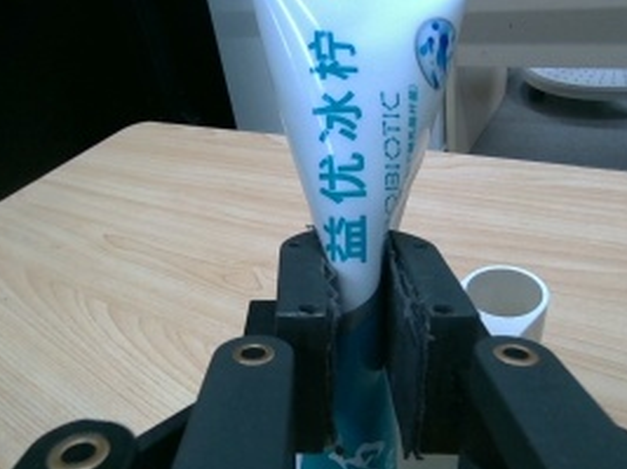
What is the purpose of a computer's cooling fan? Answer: A cooling fan moves air through the computer to prevent its components from overheating.
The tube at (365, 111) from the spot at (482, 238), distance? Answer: about 24.5 cm
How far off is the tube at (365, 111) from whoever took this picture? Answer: about 8.5 cm
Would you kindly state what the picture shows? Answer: The picture shows a printed white and teal tube held between the jaws of a black gripper, with a light wood-grain table and a white cylindrical object behind it.
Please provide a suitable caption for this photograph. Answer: A black gripper holds a white and teal tube above a wooden-patterned table.
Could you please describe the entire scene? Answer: A black gripper clasps a white and teal tube printed with Chinese characters. Behind it is a table with a light wood-grain surface, on which a hollow white cylindrical object stands to the right. The background includes a very dark area on the left and pale grey surfaces elsewhere.
